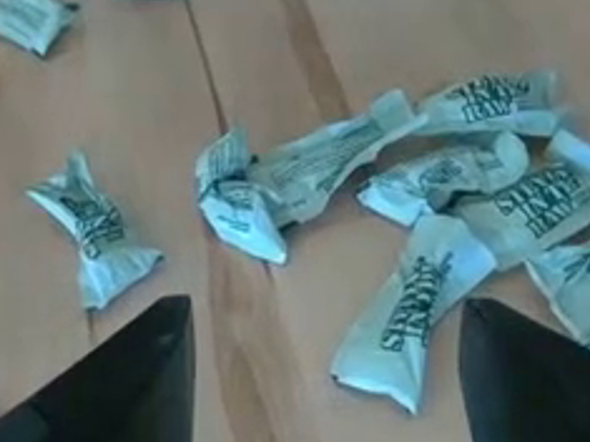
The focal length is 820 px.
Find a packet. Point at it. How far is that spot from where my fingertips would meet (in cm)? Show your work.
Where the fingertips would meet: at (331, 334), depth ≈ 11.0 cm
Packet: at (445, 262), depth ≈ 23.6 cm
Ahead = object depth − fingertip depth = 23.6 − 11.0 = 12.6 cm
Right of the fingertips ≈ 4.5 cm
Down from the fingertips ≈ 0.1 cm
Straight-line distance = √(ahead² + right² + down²) = √(12.6² + 4.5² + 0.1²) = 13.4 cm
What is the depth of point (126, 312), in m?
0.24
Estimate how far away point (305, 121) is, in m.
0.28
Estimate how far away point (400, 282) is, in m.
0.24
